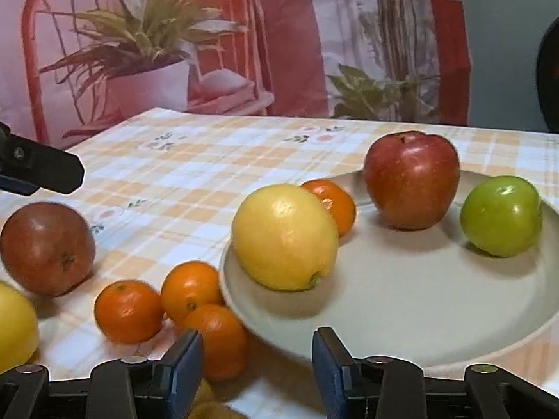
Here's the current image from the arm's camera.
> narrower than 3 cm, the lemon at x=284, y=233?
no
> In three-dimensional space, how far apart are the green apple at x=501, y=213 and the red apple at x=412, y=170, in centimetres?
5.6
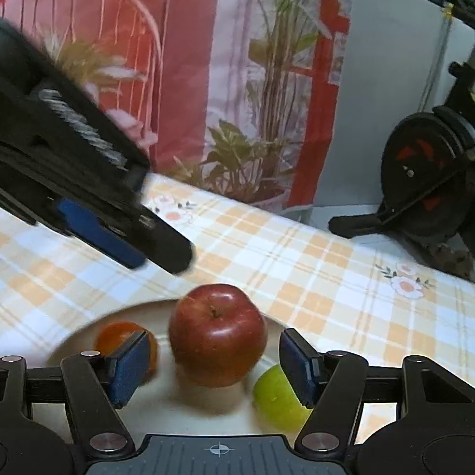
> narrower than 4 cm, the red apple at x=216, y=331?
no
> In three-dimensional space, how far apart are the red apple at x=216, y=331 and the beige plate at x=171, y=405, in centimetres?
6.1
